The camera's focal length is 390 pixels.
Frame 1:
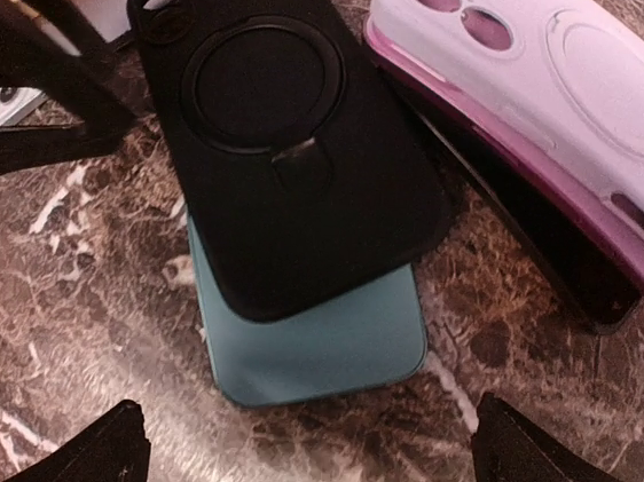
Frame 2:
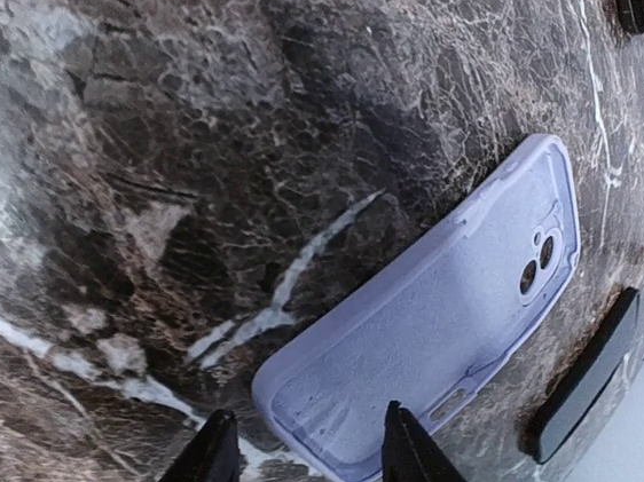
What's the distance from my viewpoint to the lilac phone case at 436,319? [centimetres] 13
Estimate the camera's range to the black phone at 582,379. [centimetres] 22
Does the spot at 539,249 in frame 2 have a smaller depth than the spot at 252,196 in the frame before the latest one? no
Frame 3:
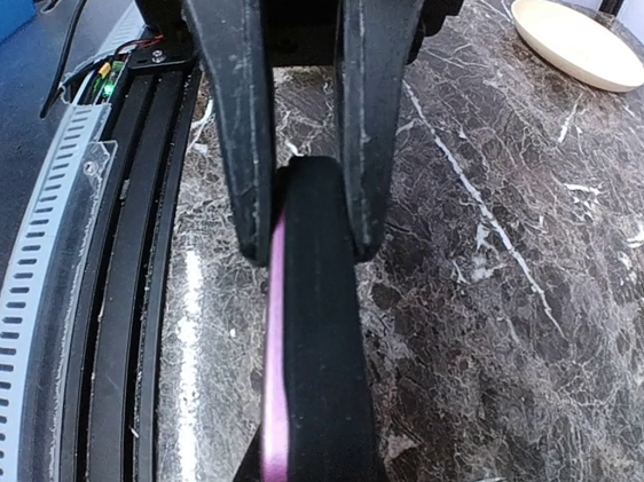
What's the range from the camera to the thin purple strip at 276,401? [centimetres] 5
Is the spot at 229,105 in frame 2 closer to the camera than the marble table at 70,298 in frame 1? yes
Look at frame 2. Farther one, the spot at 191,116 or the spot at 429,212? spot at 429,212
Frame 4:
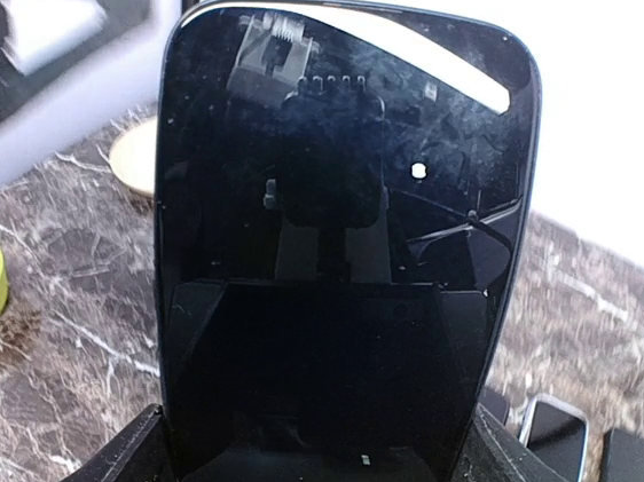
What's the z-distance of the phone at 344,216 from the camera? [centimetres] 7
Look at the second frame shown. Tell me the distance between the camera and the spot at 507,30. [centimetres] 12
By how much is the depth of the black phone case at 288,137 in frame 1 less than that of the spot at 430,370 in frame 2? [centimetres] 2
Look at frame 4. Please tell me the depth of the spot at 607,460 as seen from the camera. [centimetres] 28
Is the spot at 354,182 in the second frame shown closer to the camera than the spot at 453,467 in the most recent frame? no
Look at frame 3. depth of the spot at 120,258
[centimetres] 23
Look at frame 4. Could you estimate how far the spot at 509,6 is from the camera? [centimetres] 45
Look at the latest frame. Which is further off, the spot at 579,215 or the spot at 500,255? spot at 579,215
